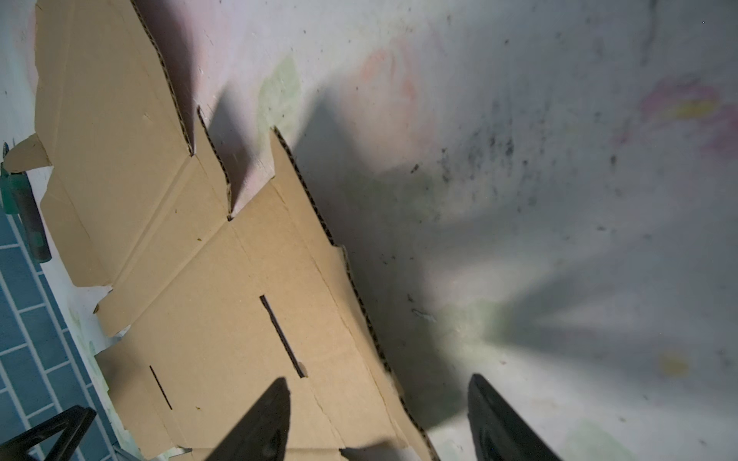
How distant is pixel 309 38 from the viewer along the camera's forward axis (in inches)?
4.67

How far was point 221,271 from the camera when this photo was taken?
7.44 inches

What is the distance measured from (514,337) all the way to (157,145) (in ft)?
0.82

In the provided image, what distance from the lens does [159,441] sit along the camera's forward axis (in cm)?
37.9

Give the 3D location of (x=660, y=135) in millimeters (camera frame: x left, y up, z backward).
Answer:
(-81, 28, -74)

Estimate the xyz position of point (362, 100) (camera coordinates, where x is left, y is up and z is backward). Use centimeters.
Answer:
(0.5, 5.8, -11.3)

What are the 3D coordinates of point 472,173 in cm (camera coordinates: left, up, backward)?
(-3.7, 2.4, -9.9)

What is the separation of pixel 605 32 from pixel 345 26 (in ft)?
0.30

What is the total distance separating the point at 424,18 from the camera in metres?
0.10

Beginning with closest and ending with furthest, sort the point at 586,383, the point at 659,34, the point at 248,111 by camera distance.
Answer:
the point at 659,34 → the point at 586,383 → the point at 248,111

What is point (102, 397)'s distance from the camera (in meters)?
0.56

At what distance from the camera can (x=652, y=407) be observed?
0.295ft

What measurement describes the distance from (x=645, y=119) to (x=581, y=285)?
51 mm

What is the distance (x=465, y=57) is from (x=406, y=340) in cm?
11.6

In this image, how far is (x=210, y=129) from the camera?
0.17 metres

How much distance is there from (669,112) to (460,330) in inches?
3.72

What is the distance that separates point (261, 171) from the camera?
15.2 centimetres

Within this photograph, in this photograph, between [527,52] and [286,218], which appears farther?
[286,218]

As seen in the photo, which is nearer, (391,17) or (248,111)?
(391,17)

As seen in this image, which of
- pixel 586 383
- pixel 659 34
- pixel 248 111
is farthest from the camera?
pixel 248 111

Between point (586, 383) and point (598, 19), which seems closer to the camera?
point (598, 19)

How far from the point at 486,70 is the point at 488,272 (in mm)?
69

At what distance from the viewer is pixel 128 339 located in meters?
0.34
